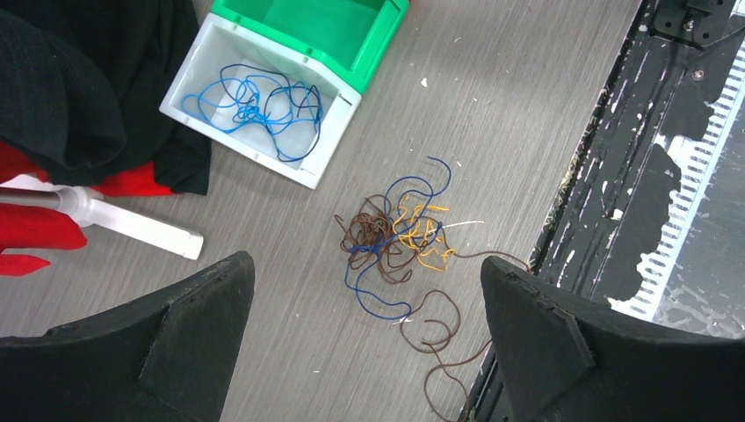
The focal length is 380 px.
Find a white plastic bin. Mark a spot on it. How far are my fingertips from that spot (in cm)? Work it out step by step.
Where the fingertips would meet: pixel (365, 259), depth ≈ 14.9 cm
White plastic bin: pixel (226, 46), depth ≈ 43.4 cm
Ahead = object depth − fingertip depth = 43.4 − 14.9 = 28.5 cm
Right of the fingertips ≈ -16.5 cm
Down from the fingertips ≈ -21.0 cm
Distance = √(ahead² + right² + down²) = √(28.5² + (-16.5)² + (-21.0)²) = 39.1 cm
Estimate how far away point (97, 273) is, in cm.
48.7
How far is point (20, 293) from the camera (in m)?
0.498
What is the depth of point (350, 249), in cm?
44.8
